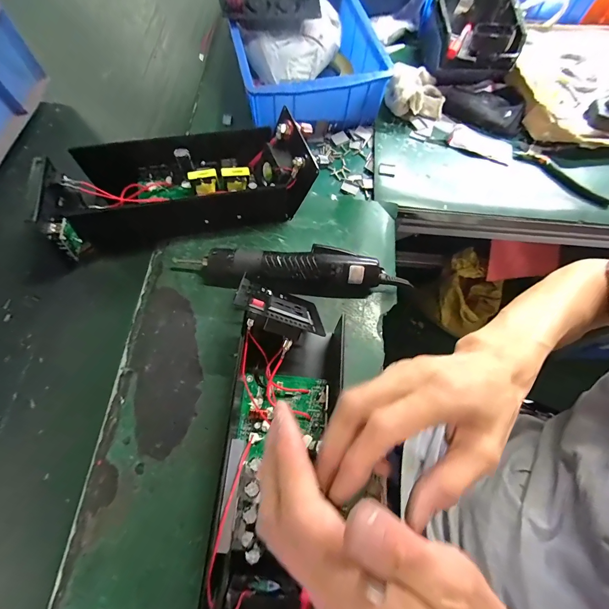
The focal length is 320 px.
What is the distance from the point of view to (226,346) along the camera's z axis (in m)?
0.353

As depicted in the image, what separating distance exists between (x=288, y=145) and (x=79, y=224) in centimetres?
26.4

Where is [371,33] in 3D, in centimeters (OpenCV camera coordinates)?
(9.4, -37.7, 44.1)

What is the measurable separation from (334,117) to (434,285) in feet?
2.641

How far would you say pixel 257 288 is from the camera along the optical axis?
0.339 m

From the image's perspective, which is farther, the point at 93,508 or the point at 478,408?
the point at 93,508

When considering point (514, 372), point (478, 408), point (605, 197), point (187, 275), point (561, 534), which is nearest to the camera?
point (478, 408)

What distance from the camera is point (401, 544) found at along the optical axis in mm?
125

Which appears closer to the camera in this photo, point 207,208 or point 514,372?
point 514,372

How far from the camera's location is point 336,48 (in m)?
0.474

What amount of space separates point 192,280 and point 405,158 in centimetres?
34.1

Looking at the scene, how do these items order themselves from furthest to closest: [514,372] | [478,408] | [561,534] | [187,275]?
[187,275] → [561,534] → [514,372] → [478,408]

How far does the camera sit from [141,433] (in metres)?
0.314

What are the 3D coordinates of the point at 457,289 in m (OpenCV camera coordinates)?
(0.490, -0.049, 1.015)

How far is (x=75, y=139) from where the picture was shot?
19.75 inches

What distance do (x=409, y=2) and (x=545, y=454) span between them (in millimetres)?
691

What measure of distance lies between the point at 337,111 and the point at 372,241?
0.202 m

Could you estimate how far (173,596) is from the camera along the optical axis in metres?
0.266

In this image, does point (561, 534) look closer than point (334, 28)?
Yes

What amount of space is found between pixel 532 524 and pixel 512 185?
426 mm

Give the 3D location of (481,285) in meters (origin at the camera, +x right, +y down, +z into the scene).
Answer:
(0.608, -0.067, 1.086)

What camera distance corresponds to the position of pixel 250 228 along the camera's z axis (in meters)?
0.410

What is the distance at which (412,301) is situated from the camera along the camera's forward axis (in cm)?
115.6
